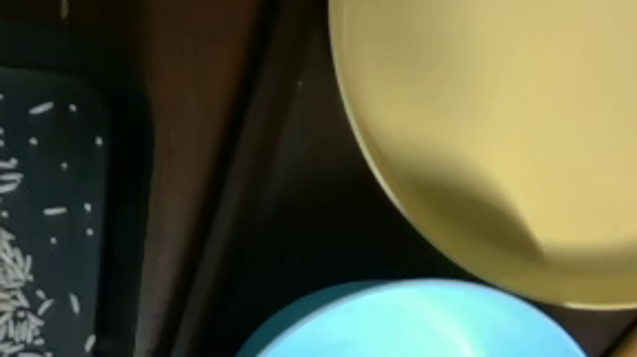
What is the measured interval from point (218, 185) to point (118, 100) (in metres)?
0.039

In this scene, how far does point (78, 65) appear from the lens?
0.203m

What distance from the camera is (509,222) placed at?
0.244 meters

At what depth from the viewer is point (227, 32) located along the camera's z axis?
8.53 inches

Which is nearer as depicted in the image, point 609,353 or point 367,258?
point 367,258

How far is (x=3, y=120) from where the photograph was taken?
198 mm

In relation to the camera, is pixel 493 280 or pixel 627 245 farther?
pixel 627 245

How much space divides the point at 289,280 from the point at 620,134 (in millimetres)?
115

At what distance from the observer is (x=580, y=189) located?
0.251 m

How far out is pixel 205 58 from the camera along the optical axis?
21.6cm

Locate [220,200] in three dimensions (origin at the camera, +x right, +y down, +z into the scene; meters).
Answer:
(-0.030, 0.007, 0.220)

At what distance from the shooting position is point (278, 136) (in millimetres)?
223

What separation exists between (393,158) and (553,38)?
6.2cm

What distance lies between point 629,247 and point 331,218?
0.099 m

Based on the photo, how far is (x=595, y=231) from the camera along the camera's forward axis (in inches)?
9.98

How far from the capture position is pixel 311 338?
23.0 cm

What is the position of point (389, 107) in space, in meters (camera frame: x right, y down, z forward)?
(0.020, -0.021, 0.228)

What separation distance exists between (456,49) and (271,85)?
5.7 centimetres

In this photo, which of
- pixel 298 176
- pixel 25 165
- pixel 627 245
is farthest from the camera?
pixel 627 245

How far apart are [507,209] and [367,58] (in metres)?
0.067

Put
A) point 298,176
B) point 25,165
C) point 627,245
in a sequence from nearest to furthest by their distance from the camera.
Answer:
point 25,165 → point 298,176 → point 627,245

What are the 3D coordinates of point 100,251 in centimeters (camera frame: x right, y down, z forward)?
(-6.6, 2.2, 21.0)
